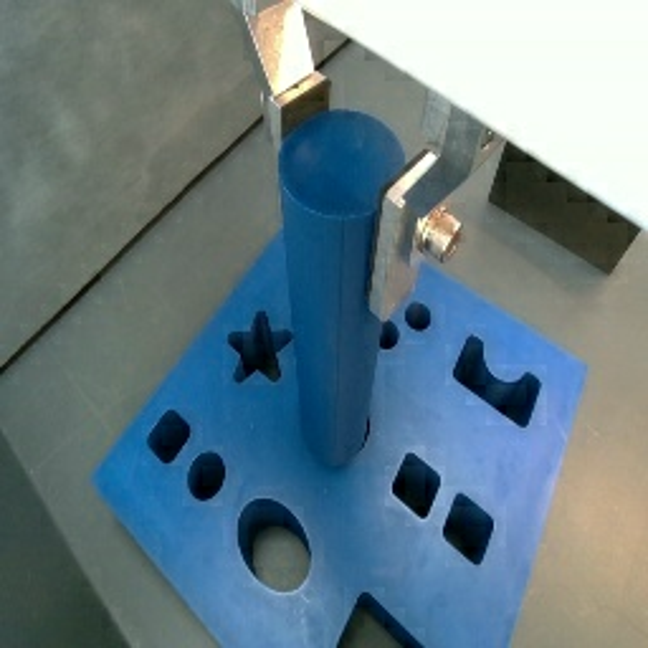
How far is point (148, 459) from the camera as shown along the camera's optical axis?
0.24 m

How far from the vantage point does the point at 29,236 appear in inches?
13.23

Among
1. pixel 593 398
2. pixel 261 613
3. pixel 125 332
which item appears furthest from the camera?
pixel 125 332

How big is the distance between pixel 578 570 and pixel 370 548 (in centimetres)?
14.5

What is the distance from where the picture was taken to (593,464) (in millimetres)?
281

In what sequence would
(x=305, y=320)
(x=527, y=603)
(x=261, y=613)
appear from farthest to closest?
(x=527, y=603) → (x=261, y=613) → (x=305, y=320)

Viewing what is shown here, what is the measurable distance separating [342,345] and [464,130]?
0.261ft

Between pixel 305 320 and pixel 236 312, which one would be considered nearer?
pixel 305 320

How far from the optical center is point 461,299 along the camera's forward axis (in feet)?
0.94

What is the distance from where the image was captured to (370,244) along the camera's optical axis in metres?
0.13

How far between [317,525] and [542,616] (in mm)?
149

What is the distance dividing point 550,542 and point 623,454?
8.0cm

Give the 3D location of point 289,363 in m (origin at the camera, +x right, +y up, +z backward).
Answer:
(-0.018, -0.018, -0.268)

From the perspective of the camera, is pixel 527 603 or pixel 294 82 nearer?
pixel 294 82

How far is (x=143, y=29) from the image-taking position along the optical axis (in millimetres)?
383

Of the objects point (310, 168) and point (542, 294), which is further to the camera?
point (542, 294)

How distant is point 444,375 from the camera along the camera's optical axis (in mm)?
260

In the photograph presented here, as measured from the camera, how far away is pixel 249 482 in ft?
0.77

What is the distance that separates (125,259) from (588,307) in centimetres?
42.2

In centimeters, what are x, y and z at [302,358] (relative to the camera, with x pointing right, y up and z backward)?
(-0.6, -1.0, -17.8)

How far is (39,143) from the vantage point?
1.110 feet

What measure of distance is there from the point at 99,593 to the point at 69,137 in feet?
0.94

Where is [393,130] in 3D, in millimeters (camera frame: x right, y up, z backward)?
(88, 168, -449)
